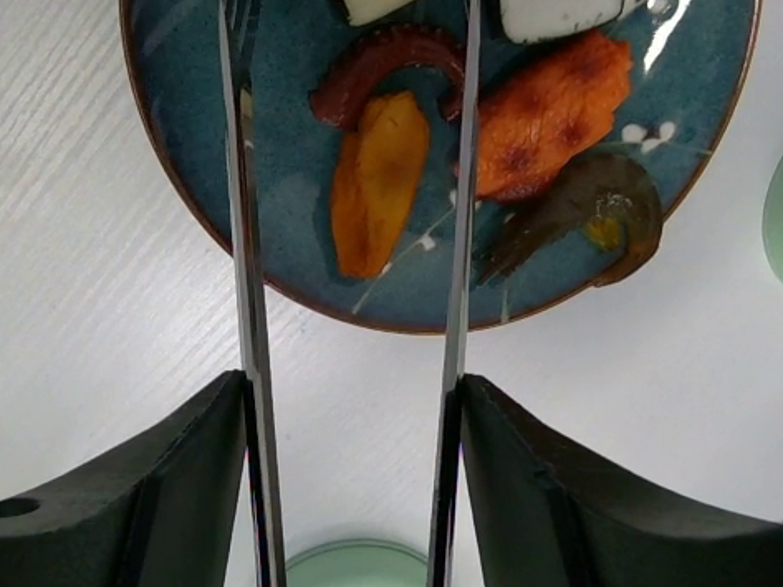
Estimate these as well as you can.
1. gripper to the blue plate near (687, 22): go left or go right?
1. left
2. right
2
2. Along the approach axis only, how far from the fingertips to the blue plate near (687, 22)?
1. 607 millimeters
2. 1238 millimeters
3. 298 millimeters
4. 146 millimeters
4
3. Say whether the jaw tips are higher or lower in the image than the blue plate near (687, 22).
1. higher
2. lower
2
